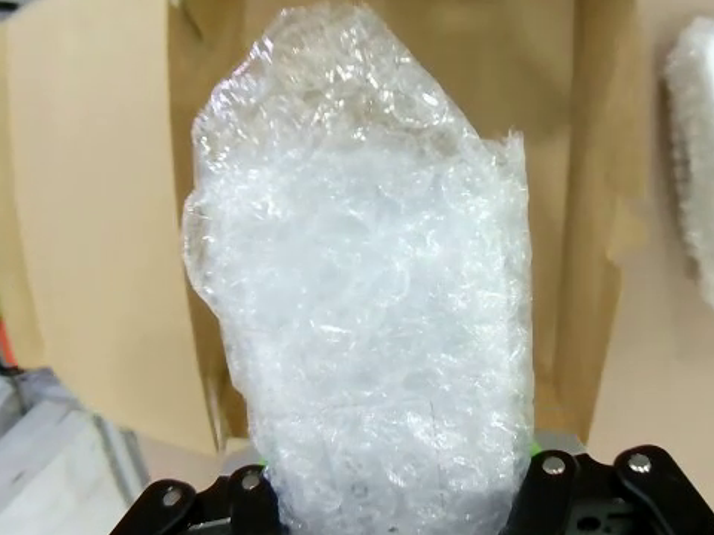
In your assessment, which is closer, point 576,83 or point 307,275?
point 307,275

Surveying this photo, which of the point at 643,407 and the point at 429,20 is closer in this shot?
the point at 429,20

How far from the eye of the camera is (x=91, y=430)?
4.790ft

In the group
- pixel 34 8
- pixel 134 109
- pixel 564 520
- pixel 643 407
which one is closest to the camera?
pixel 564 520

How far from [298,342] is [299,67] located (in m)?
0.05

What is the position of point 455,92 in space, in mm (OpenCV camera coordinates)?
(51, -91, 269)

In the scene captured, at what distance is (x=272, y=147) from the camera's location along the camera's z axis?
8.7 cm

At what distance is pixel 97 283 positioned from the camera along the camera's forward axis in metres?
0.25

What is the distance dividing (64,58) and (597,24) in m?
0.26

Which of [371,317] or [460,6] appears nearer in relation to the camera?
[371,317]

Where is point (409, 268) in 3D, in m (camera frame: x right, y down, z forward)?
(0.009, 0.000, 0.088)

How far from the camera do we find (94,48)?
0.21 m

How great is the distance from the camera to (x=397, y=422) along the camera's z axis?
94mm

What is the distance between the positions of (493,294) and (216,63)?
0.683 ft

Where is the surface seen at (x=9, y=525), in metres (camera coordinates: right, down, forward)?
(-0.879, 0.646, 1.047)

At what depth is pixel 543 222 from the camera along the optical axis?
0.28m

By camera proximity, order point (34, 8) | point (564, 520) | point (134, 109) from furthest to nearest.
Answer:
point (34, 8) → point (134, 109) → point (564, 520)

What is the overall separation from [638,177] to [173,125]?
193 millimetres

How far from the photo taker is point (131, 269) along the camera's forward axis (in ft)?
0.79

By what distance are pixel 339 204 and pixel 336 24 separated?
0.03m

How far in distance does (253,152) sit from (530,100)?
0.22 meters

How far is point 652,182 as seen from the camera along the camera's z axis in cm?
26.8

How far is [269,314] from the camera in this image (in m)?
0.09
